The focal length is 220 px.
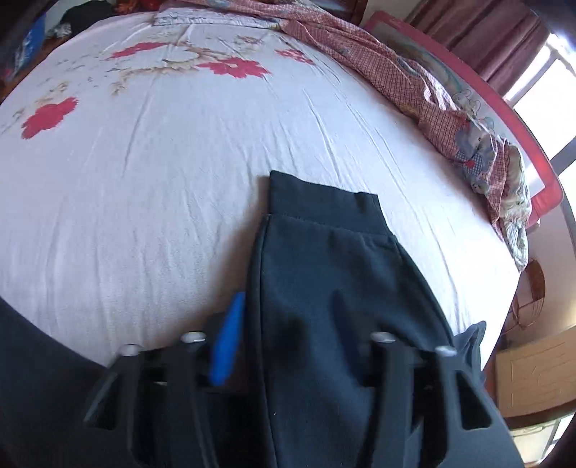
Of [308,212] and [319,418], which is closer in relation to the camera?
[319,418]

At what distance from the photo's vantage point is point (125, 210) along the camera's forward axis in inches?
4.87

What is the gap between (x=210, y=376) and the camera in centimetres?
6.3

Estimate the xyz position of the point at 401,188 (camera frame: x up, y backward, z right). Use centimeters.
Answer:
(7.0, -26.4, 15.0)

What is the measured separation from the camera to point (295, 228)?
159 millimetres

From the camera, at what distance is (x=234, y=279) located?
13.6 centimetres

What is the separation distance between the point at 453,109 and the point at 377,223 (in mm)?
548

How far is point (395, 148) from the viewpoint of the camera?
31.8 cm

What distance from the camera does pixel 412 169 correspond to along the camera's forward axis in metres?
0.31

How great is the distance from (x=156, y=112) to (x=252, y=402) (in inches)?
10.14

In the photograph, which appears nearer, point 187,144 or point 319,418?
point 319,418

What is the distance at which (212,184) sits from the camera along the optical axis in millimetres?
159

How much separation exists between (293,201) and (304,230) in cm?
2.8

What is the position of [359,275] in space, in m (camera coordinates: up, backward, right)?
(-0.026, -0.158, 0.052)

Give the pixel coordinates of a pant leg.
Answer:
(342,288)

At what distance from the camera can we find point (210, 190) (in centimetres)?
15.6

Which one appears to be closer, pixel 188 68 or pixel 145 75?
pixel 145 75

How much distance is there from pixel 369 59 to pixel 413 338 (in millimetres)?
702

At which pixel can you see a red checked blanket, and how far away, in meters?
(414, 82), 0.403 meters
